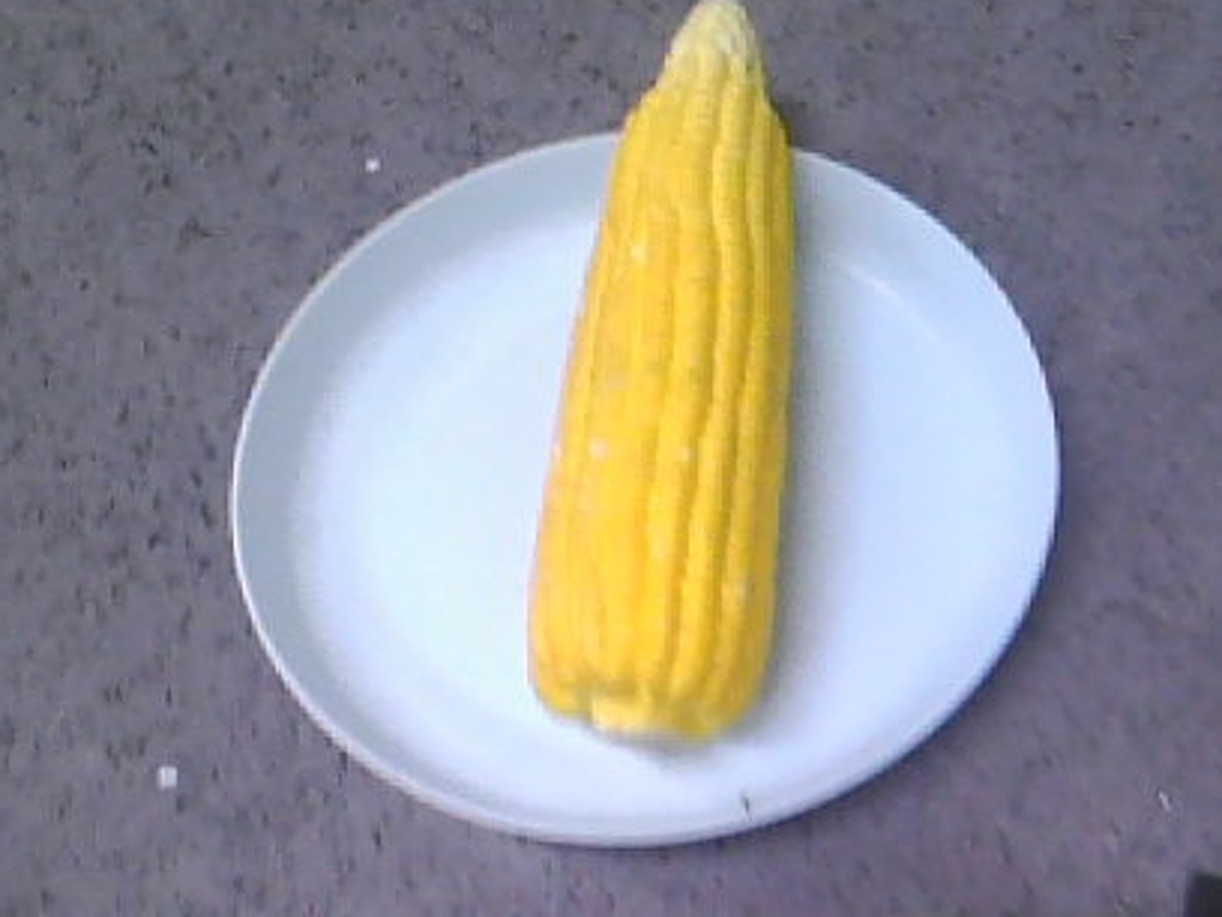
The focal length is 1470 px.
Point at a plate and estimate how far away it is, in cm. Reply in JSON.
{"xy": [375, 531], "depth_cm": 34.6}
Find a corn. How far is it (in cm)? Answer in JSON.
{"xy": [675, 394], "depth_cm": 30.4}
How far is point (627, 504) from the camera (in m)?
0.296
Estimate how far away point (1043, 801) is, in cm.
31.8
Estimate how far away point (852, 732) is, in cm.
31.5
